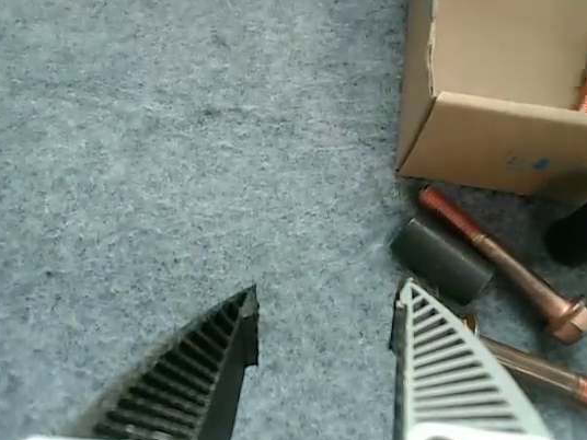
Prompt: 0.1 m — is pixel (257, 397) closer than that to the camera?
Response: Nope

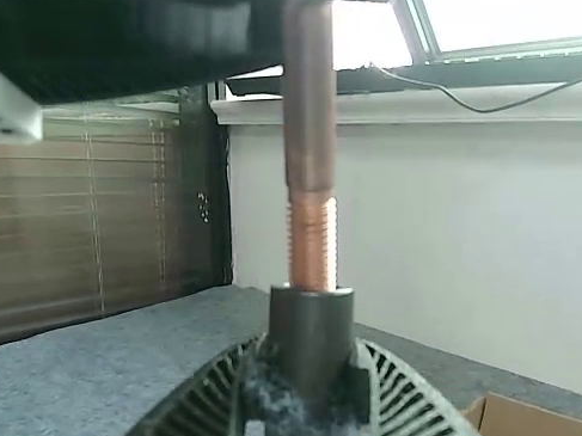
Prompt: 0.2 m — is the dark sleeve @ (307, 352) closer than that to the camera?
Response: Yep

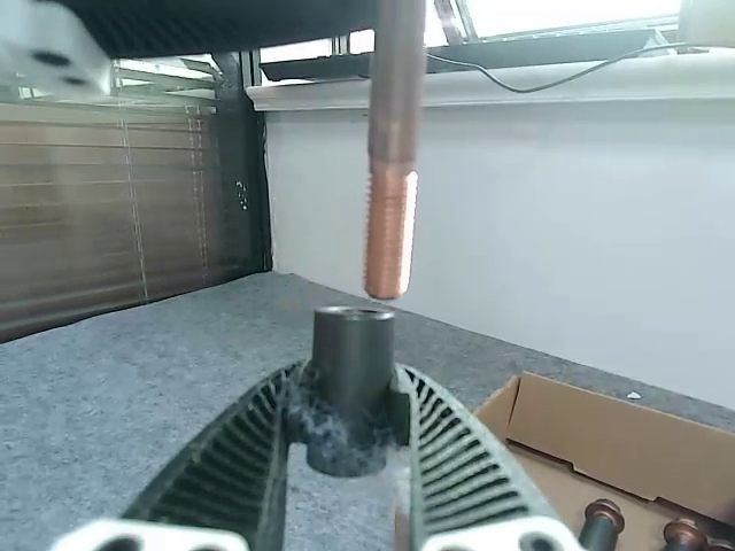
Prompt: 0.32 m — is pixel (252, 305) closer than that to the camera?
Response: Nope

